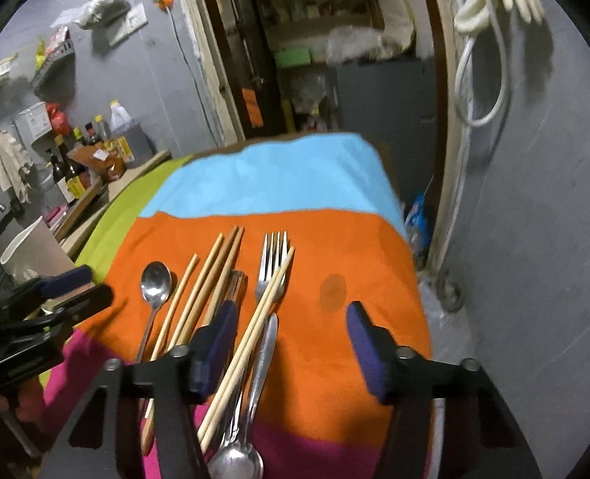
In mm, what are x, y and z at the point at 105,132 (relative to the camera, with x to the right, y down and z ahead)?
(-710, -411, 622)

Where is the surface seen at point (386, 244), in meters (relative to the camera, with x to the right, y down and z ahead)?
(0.078, 0.004, 0.194)

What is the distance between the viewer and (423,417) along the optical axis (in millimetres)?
45

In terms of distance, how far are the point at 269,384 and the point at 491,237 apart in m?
0.824

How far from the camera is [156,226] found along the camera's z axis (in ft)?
0.934

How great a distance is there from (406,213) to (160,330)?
4.031 ft

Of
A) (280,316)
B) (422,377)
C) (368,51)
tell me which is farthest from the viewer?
(368,51)

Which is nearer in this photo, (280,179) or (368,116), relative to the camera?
(280,179)

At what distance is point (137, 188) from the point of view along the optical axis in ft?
1.370

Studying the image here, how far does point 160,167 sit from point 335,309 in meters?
0.524

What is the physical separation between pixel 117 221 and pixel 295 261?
33.1 centimetres

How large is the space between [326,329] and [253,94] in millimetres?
1415

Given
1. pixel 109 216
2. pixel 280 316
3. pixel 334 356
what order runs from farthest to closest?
1. pixel 109 216
2. pixel 280 316
3. pixel 334 356

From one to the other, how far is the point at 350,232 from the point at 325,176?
0.093m

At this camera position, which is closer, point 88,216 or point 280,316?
point 280,316

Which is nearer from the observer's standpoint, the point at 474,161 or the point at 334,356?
the point at 334,356

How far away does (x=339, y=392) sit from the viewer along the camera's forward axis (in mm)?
118

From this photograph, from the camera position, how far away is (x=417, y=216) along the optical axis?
101.8 cm

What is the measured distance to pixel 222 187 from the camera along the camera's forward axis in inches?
12.60

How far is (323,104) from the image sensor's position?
1425 millimetres

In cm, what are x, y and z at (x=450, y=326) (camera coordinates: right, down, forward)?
(62.3, 34.5, 76.5)

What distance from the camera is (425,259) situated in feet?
3.383

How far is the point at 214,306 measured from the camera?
17.8 centimetres
